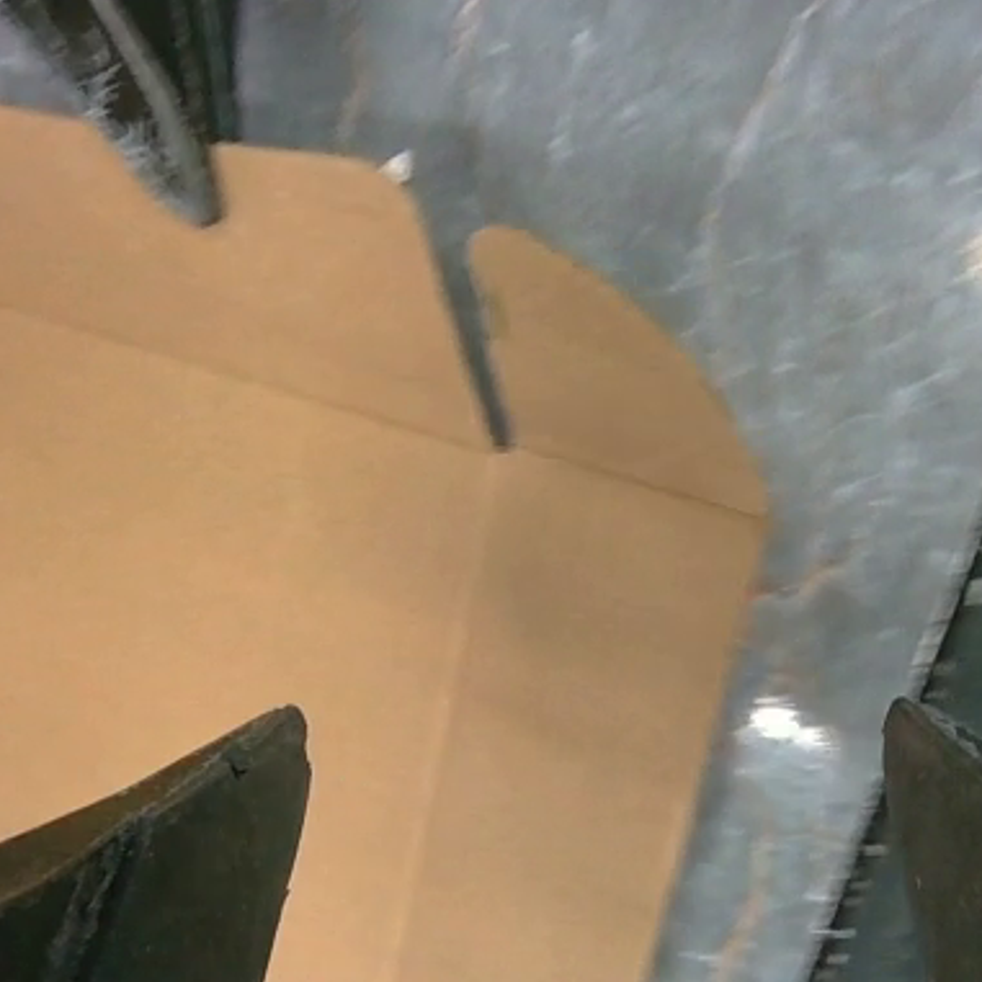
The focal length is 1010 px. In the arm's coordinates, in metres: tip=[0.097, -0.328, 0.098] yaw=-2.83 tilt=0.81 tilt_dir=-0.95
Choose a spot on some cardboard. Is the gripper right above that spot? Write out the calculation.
Cardboard: at (132, 483)
Going straight down, the gripper lands at: (712, 648)
Offset right in the image ≈ -0.159 m
Offset up in the image ≈ 0.039 m
Image right, in the arm's axes = (cos(yaw), sin(yaw)) = (cos(-2.83), sin(-2.83)) = (-0.952, -0.307)
Image up, in the arm's axes = (-sin(yaw), cos(yaw)) = (0.307, -0.952)
Move = offset right × image right + offset up × image up = -0.159 × (-0.952, -0.307) + 0.039 × (0.307, -0.952) = (0.163, 0.012) m
Target = tip + move = (0.097, -0.328) + (0.163, 0.012) = (0.260, -0.316) m
Length of the move = √(0.163² + 0.012²) = 0.163 m
Lined up (within 0.02 m)? 0.163 ≥ 0.02, so no
